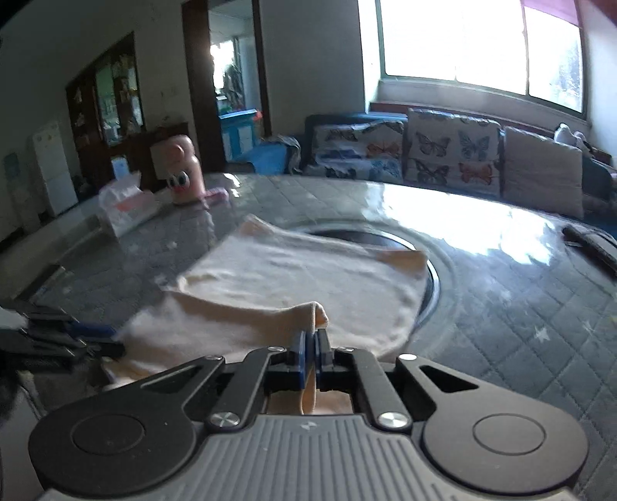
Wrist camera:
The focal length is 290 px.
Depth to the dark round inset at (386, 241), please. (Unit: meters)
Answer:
0.41 m.
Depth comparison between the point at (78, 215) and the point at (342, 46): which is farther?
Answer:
The point at (78, 215).
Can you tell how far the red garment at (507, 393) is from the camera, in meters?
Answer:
Not in frame.
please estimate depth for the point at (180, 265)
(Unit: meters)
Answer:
0.39 m.
